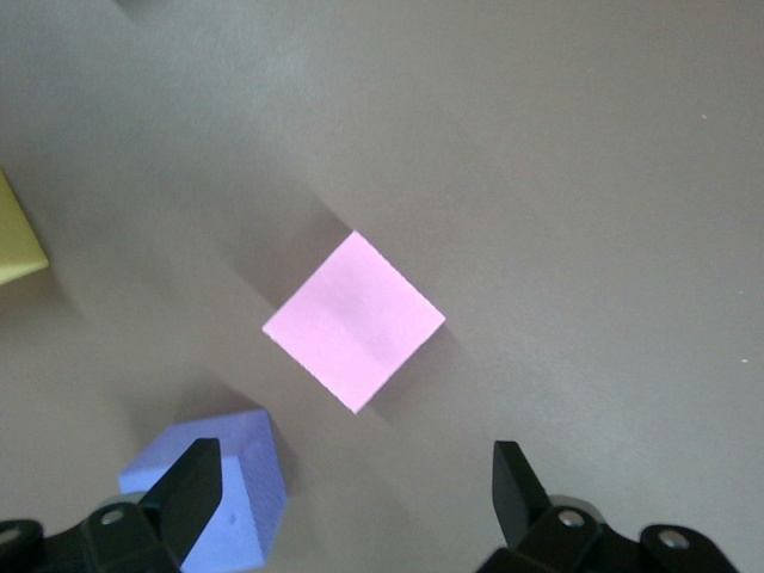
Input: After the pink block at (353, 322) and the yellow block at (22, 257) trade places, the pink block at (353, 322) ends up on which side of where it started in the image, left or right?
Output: left
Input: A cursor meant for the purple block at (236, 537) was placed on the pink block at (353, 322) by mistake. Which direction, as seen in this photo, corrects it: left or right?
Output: left
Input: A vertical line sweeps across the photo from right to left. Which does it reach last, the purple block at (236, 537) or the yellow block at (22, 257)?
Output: the yellow block
